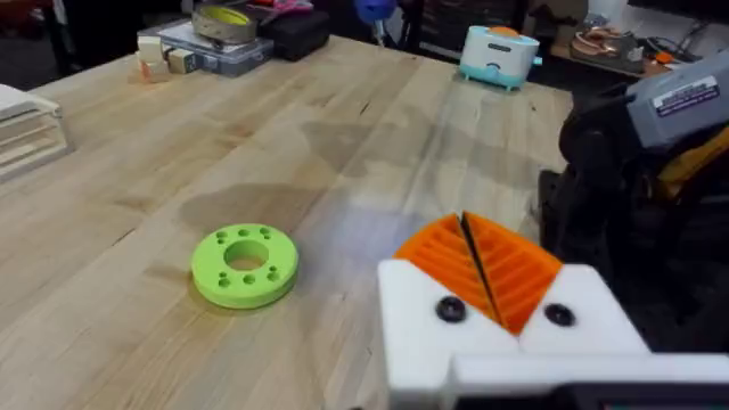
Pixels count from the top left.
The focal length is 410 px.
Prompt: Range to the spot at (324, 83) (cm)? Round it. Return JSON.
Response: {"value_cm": 73}

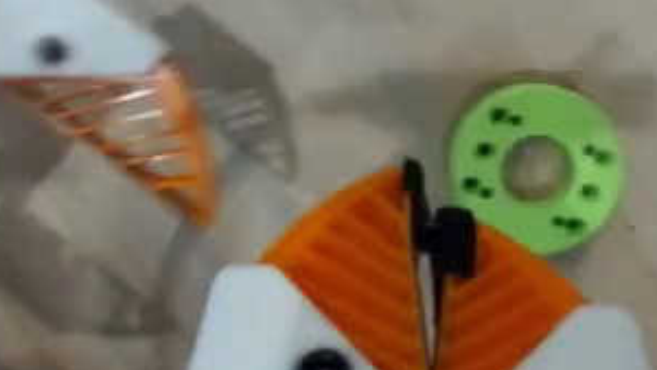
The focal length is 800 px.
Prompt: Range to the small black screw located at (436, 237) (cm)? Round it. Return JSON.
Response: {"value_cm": 18}

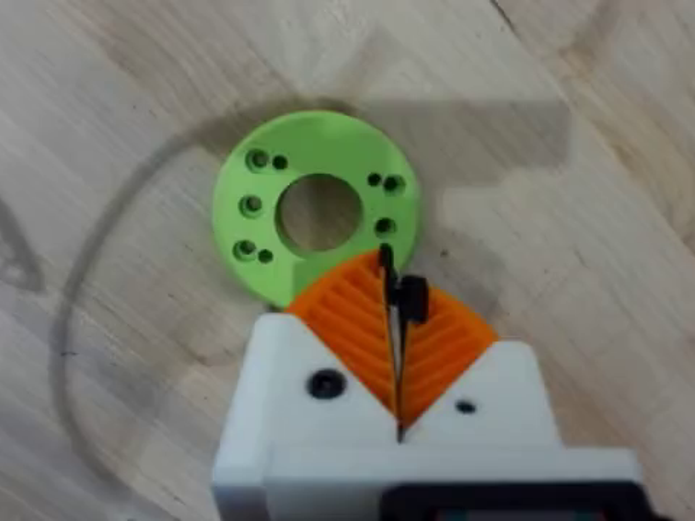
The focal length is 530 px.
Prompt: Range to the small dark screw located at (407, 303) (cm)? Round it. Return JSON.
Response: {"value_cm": 18}

